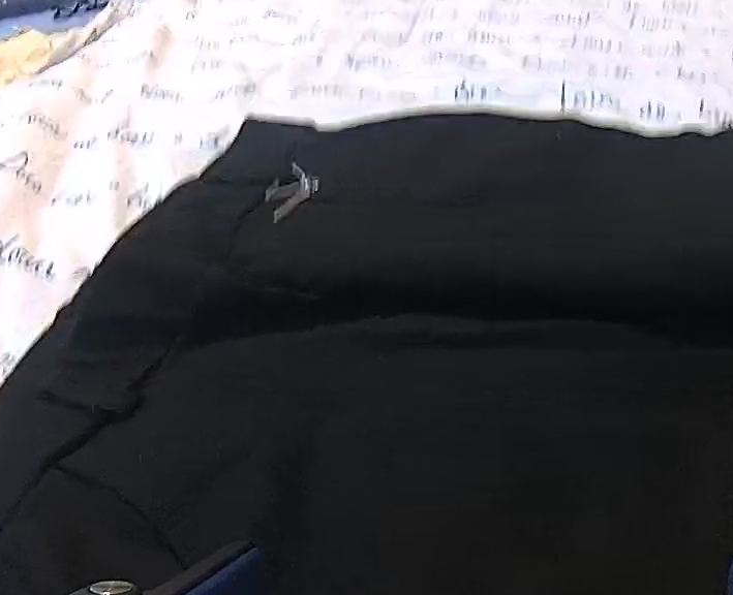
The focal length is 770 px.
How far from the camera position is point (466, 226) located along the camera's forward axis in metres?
0.30

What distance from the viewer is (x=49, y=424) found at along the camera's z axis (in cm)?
25.5

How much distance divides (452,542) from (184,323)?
0.14 metres

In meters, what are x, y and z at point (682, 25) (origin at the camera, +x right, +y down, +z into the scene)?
(0.249, -0.230, 0.571)

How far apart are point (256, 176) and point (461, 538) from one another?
0.750 ft

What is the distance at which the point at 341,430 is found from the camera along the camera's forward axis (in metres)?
0.24

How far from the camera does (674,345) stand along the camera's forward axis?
9.70 inches

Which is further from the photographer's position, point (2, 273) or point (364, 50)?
point (364, 50)

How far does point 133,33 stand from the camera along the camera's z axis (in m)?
0.67

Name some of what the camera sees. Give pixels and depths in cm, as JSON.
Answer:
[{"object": "bed", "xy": [616, 38], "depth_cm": 54.1}, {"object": "black pants", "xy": [564, 378], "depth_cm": 24.1}]

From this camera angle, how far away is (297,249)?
0.31m

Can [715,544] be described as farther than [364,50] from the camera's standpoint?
No

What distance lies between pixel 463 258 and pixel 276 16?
1.577 ft

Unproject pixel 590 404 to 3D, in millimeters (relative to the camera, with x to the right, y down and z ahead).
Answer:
(69, 33, 231)

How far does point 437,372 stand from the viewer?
0.25 m

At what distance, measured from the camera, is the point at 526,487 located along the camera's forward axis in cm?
21.1

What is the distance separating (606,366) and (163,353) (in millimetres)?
158
